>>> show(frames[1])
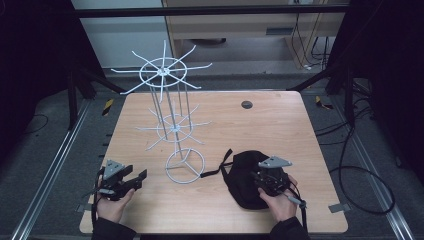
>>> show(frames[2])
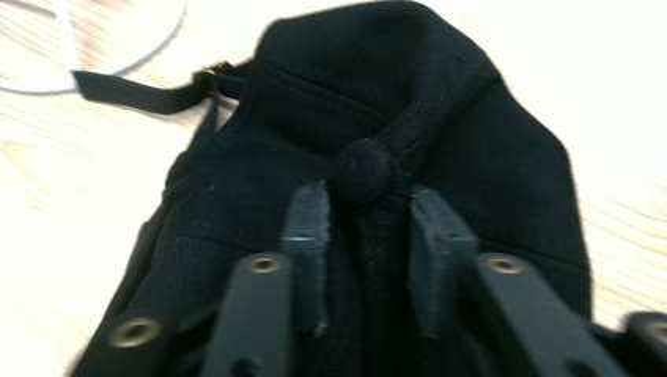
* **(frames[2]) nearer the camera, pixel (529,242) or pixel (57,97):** Pixel (529,242)
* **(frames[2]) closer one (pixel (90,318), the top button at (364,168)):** The top button at (364,168)
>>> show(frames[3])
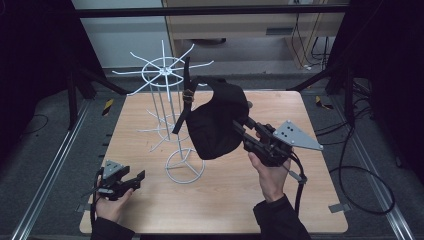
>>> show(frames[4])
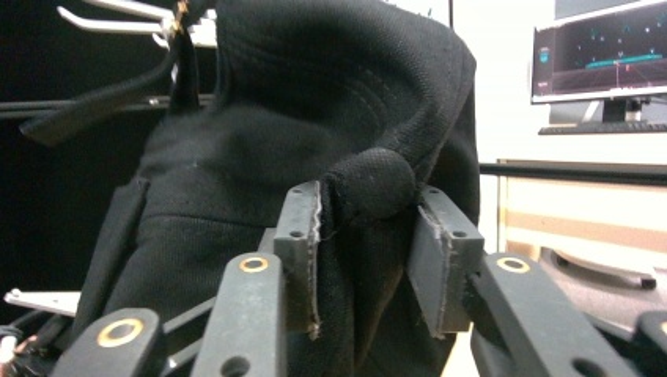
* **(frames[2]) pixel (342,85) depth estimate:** 5.2 in
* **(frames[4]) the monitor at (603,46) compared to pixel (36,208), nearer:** Pixel (36,208)
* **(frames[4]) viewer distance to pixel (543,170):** 38.3 in
